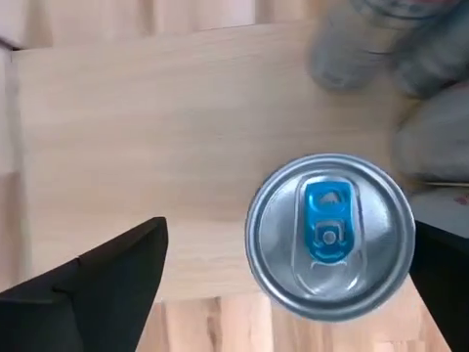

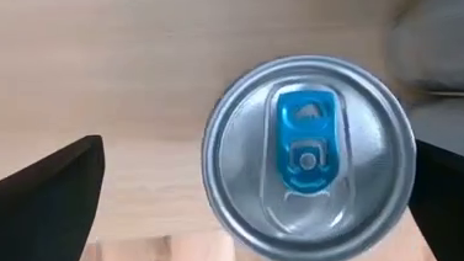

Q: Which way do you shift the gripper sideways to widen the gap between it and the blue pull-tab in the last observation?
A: left
